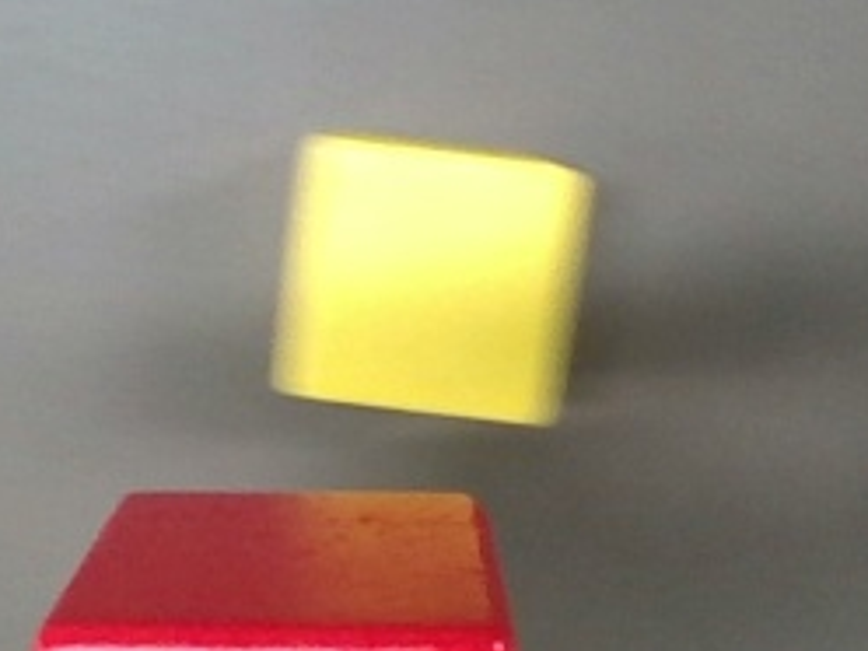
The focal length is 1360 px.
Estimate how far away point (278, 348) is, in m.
0.304
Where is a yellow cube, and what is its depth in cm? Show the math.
Position in the image: (435, 260)
Opposite edges: (415, 411), (448, 147)
Size in the image = sqrt((448 - 415)^2 + (411 - 147)^2) = 266 px
True size ≈ 5.1 cm
Depth = focal length * true size / size in the image = 1360 * 5.1 / 266 = 26.1 cm
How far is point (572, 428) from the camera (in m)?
0.308
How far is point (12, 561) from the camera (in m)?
0.312
